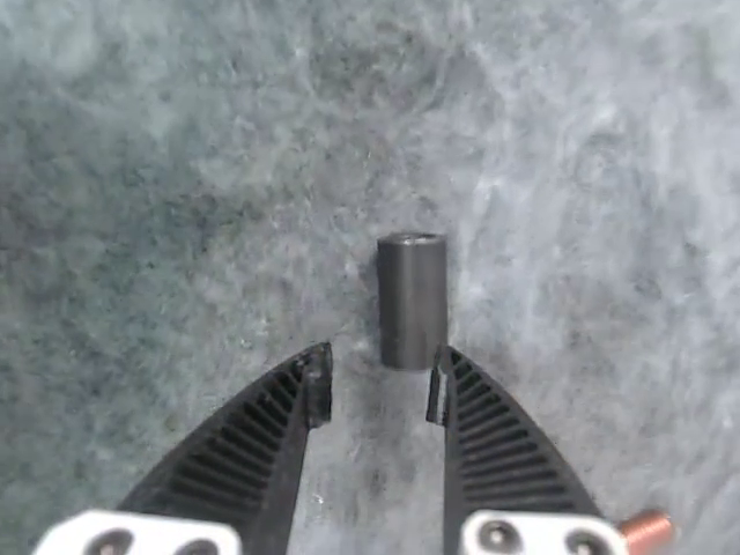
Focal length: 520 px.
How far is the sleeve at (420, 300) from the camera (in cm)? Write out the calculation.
Physical size ≈ 1.9 cm
Endpoints: (379, 301), (447, 300)
Size in pixels = √((447 - 379)² + (301 - 300)²) = 68 px
Distance from the camera = focal length × physical size / size in pixels = 520 × 1.9 / 68 = 14.5 cm
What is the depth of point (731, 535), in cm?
18.1
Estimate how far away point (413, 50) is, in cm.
14.5
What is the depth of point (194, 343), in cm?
14.8
